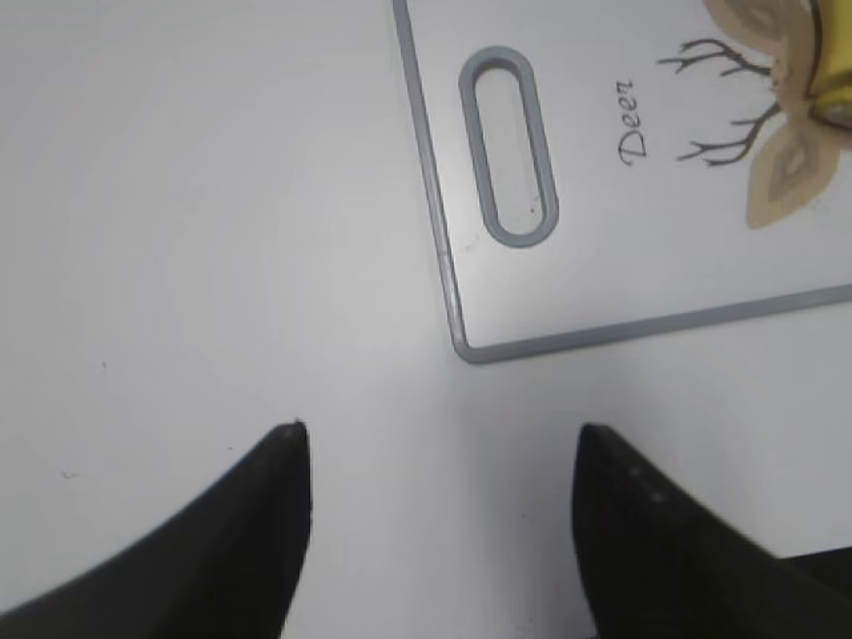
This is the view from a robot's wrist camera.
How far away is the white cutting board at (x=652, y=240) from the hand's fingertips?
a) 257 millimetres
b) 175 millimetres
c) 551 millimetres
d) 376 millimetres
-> a
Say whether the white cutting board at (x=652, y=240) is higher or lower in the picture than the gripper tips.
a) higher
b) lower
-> a
